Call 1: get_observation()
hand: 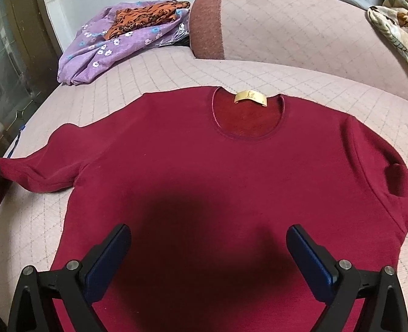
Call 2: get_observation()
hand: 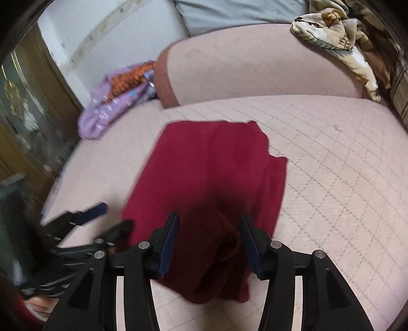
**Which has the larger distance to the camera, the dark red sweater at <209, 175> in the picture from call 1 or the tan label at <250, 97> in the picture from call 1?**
The farther one is the tan label.

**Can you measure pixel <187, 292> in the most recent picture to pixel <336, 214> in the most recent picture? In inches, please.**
Straight line: 7.7 in.

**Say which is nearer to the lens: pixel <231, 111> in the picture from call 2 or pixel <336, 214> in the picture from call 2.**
Should be pixel <336, 214> in the picture from call 2.

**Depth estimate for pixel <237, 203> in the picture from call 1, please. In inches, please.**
6.3 in or so.

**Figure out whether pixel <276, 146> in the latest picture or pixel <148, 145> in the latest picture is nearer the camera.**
Looks like pixel <276, 146> in the latest picture.

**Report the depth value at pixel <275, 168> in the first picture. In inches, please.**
Somewhere near 7.0 in.

